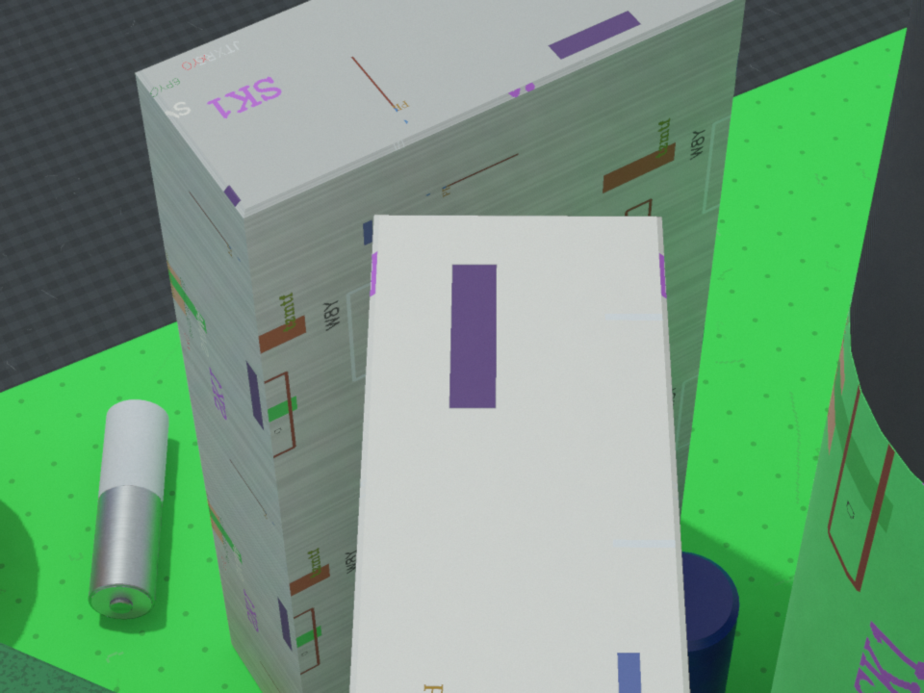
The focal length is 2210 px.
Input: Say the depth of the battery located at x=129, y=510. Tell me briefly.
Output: Close to 19.0 inches.
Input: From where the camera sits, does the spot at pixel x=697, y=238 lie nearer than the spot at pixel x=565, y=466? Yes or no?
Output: no
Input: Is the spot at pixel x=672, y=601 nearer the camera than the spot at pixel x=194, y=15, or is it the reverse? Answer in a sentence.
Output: The spot at pixel x=672, y=601 is nearer the lens.
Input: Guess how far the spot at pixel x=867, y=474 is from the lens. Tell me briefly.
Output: 12.9 inches from the camera.
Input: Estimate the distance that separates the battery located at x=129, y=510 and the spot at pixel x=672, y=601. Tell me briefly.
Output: Somewhere around 9.2 inches.
